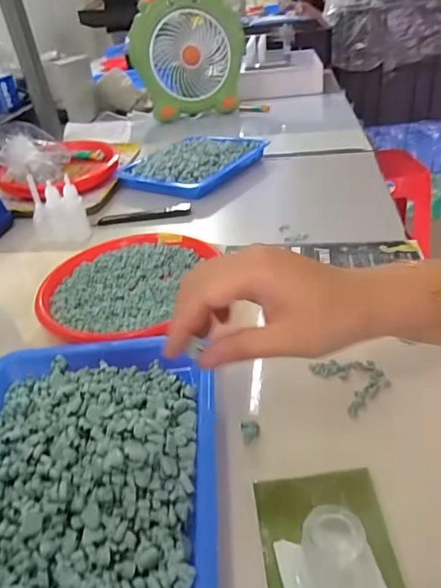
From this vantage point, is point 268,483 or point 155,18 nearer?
point 268,483

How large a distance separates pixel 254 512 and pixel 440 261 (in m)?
0.186

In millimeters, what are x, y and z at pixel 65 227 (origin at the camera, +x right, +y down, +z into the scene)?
(-196, -84, 588)

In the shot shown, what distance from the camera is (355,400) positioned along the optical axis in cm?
32.6

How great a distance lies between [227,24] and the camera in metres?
1.092

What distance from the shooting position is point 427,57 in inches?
80.64

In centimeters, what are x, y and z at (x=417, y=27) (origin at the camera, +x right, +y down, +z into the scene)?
(82.2, -110.9, 193.6)

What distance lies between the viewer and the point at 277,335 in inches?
9.76

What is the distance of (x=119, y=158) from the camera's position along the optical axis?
2.637 ft

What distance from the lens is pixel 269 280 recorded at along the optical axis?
239 millimetres

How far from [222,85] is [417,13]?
1.340 m

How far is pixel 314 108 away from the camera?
1.240 m

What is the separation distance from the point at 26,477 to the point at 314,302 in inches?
7.60

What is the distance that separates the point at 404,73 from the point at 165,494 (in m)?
2.294

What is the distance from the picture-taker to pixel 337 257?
496 millimetres

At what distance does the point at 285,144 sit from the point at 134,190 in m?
0.293

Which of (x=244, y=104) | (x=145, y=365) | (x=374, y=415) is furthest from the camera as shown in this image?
(x=244, y=104)

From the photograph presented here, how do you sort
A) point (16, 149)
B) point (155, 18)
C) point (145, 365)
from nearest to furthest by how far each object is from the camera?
point (145, 365) < point (16, 149) < point (155, 18)

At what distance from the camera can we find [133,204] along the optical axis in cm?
65.5

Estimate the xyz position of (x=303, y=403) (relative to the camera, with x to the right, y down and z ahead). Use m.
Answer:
(0.059, 0.078, 0.331)

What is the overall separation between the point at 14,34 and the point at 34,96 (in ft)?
0.368

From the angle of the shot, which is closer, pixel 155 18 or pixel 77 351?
pixel 77 351

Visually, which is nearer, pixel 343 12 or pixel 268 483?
pixel 268 483
